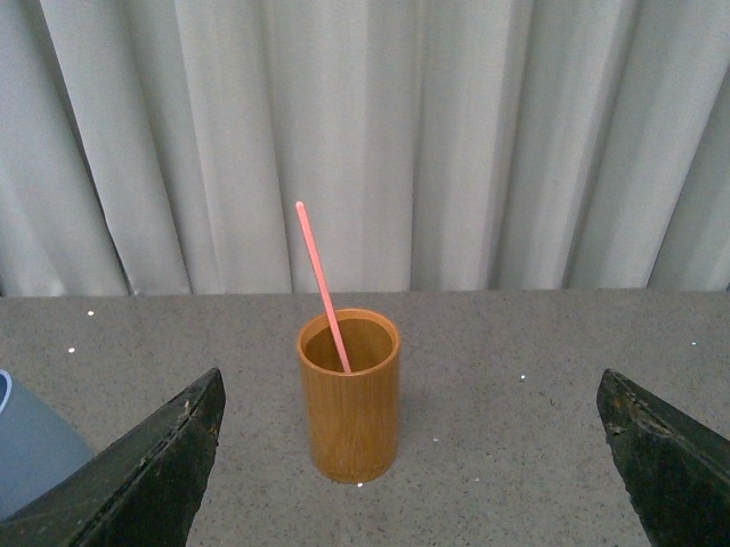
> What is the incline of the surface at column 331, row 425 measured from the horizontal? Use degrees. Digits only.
89
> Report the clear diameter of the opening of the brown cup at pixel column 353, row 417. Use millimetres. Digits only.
75
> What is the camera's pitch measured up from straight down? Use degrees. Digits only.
59
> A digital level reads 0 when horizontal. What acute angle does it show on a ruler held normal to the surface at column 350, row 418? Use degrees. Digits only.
1
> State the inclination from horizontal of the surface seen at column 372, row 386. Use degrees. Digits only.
90
